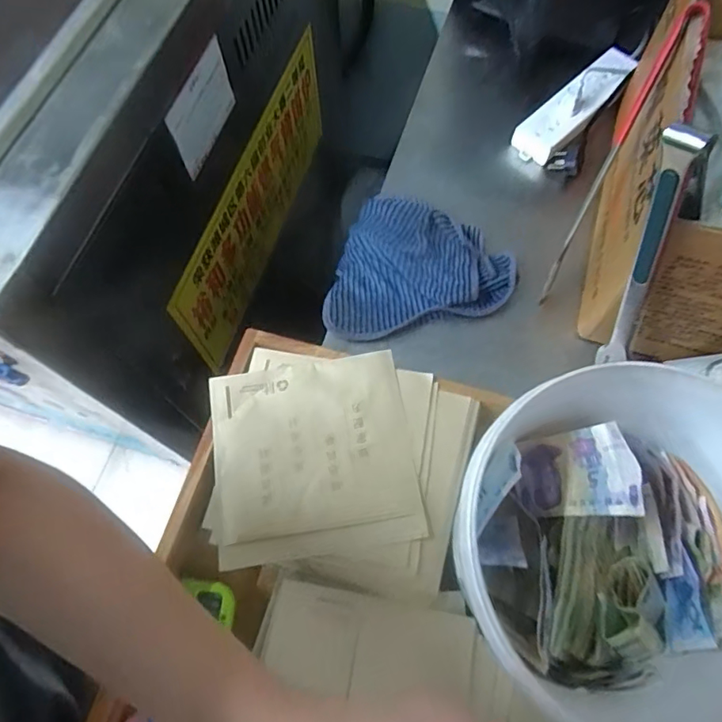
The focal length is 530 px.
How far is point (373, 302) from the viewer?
58.5 cm

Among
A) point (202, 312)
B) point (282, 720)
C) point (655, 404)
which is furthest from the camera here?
point (202, 312)

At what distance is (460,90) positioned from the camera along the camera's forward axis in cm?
72.0

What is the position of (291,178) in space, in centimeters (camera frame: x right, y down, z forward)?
(-14.2, -37.5, 109.2)

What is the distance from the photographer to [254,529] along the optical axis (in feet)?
1.44

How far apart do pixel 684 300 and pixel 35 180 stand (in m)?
0.61

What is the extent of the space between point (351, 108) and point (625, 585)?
1342 mm

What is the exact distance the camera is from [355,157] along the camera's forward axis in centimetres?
150.7

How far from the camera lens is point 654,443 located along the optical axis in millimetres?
417

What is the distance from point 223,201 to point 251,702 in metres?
0.71

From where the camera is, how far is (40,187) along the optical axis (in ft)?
1.66

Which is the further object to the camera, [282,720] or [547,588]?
[547,588]

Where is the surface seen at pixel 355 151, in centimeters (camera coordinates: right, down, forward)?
(-1.7, -59.1, 150.0)

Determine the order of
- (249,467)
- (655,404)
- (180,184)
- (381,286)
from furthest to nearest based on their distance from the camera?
(180,184) → (381,286) → (249,467) → (655,404)

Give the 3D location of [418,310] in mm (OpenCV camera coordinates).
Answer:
(62, -54, 571)

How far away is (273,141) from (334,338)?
0.53 m

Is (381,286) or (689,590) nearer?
(689,590)

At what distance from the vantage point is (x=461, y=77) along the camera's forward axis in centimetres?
71.9

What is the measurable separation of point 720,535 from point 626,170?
0.35 metres

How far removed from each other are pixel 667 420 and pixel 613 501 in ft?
0.24

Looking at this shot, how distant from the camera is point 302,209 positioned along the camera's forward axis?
1.60 meters

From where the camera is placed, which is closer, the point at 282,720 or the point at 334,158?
the point at 282,720

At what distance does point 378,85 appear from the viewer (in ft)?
4.47
